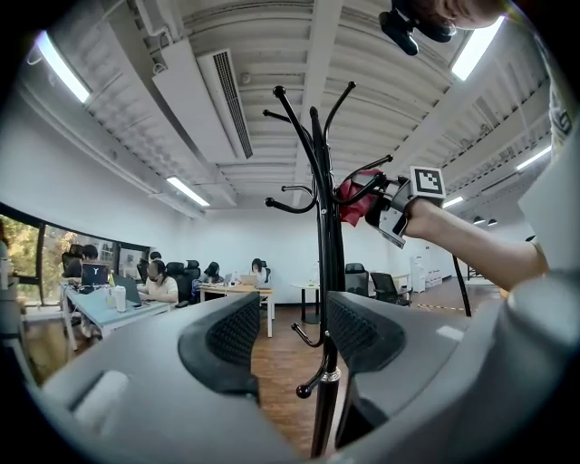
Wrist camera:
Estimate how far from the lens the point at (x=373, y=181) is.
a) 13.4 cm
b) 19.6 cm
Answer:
b)
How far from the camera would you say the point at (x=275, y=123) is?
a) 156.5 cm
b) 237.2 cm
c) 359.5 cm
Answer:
a)
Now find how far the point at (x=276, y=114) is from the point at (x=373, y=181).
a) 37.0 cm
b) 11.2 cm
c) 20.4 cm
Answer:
a)
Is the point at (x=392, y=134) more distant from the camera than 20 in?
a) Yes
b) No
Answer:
a)
